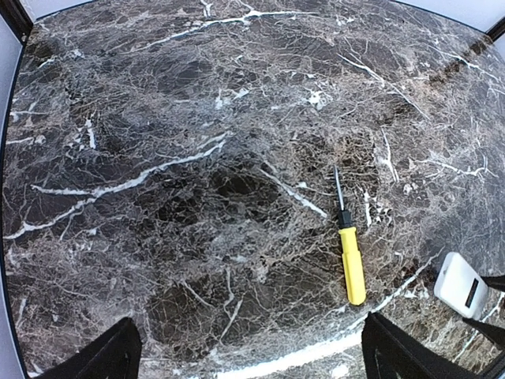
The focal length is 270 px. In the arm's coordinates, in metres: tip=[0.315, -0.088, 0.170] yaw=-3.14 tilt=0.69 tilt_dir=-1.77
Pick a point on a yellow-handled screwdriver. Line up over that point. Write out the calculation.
Yellow-handled screwdriver: pixel (351, 257)
Spot straight below the gripper: (223, 290)
Gap right in the image ≈ 0.126 m
Gap up in the image ≈ 0.028 m
Image right, in the arm's axes = (cos(yaw), sin(yaw)) = (cos(-3.14), sin(-3.14)) = (-1.000, -0.002)
Image up, in the arm's axes = (-sin(yaw), cos(yaw)) = (0.002, -1.000)
Move = gap right × image right + gap up × image up = 0.126 × (-1.000, -0.002) + 0.028 × (0.002, -1.000) = (-0.126, -0.028) m
Goal = tip + move = (0.315, -0.088) + (-0.126, -0.028) = (0.189, -0.116) m
Distance to move = √((-0.126)² + (-0.028)²) = 0.129 m
Lined up before moving (within 0.02 m)? 0.129 ≥ 0.02, so no
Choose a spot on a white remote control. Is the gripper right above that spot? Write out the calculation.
White remote control: pixel (460, 287)
Spot straight below the gripper: (223, 290)
Gap right in the image ≈ 0.264 m
Gap up in the image ≈ -0.023 m
Image right, in the arm's axes = (cos(yaw), sin(yaw)) = (cos(-3.14), sin(-3.14)) = (-1.000, -0.002)
Image up, in the arm's axes = (-sin(yaw), cos(yaw)) = (0.002, -1.000)
Move = gap right × image right + gap up × image up = 0.264 × (-1.000, -0.002) + (-0.023) × (0.002, -1.000) = (-0.264, 0.022) m
Goal = tip + move = (0.315, -0.088) + (-0.264, 0.022) = (0.051, -0.066) m
Distance to move = √((-0.264)² + 0.022²) = 0.265 m
Lined up (within 0.02 m)? 0.265 ≥ 0.02, so no
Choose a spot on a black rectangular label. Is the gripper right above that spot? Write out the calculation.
Black rectangular label: pixel (467, 304)
Spot straight below the gripper: (223, 290)
Gap right in the image ≈ 0.289 m
Gap up in the image ≈ -0.048 m
Image right, in the arm's axes = (cos(yaw), sin(yaw)) = (cos(-3.14), sin(-3.14)) = (-1.000, -0.002)
Image up, in the arm's axes = (-sin(yaw), cos(yaw)) = (0.002, -1.000)
Move = gap right × image right + gap up × image up = 0.289 × (-1.000, -0.002) + (-0.048) × (0.002, -1.000) = (-0.289, 0.047) m
Goal = tip + move = (0.315, -0.088) + (-0.289, 0.047) = (0.026, -0.041) m
Distance to move = √((-0.289)² + 0.047²) = 0.293 m
Lined up (within 0.02 m)? 0.293 ≥ 0.02, so no
